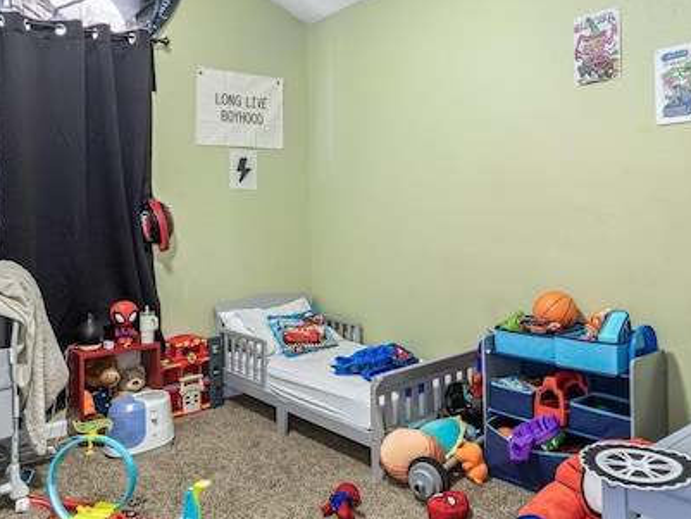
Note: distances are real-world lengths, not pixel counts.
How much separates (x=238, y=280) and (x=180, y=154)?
0.90 metres

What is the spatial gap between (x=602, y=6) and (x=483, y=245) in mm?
1225

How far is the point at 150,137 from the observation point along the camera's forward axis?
11.2ft

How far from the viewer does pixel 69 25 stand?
3.04 metres

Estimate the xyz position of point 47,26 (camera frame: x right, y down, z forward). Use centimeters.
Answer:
(-157, -122, 299)

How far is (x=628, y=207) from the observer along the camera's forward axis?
8.70ft

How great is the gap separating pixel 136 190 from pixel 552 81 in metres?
2.25

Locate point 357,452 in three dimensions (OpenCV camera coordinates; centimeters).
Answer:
(5, 93, 299)

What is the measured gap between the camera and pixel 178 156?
3.59 m

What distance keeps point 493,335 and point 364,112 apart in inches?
66.5

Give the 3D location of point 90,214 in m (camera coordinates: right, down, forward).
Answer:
(-1.42, -0.25, 3.25)

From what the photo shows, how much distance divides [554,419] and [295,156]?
2400mm

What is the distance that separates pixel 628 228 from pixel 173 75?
2.60m

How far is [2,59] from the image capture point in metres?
2.87

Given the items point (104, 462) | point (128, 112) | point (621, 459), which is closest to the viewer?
point (621, 459)

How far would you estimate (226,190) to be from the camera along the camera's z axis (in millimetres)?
3821

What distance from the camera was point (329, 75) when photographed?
401 cm

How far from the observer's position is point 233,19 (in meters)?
3.78

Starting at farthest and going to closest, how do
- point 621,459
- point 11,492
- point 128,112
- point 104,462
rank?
point 128,112 > point 104,462 > point 11,492 > point 621,459

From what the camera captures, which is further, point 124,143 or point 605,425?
point 124,143

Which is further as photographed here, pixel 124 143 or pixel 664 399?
pixel 124 143

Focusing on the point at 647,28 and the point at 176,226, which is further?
the point at 176,226

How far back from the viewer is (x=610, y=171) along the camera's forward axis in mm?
2690
